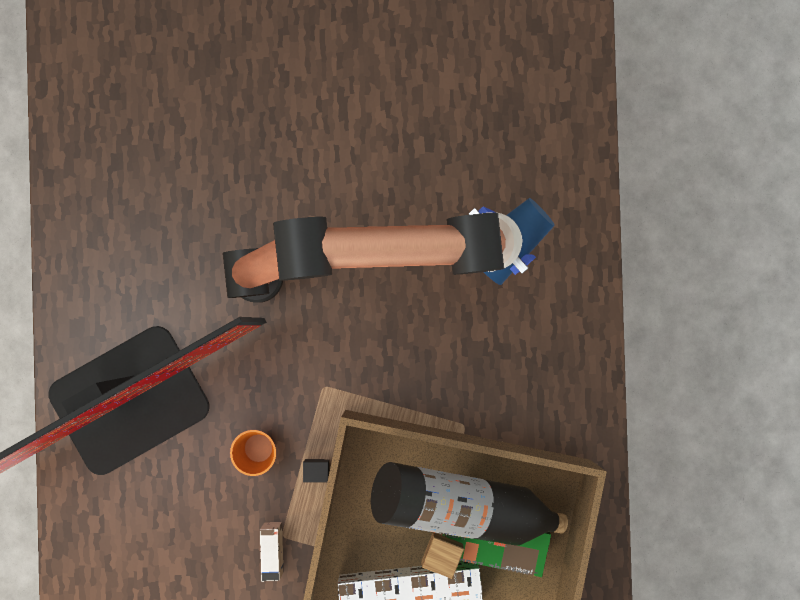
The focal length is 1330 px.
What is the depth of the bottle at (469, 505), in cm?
189.4
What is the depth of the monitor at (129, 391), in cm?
212.0
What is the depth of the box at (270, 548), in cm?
201.8
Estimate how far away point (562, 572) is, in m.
2.113
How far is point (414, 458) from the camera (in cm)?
213.0
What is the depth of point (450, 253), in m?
1.571
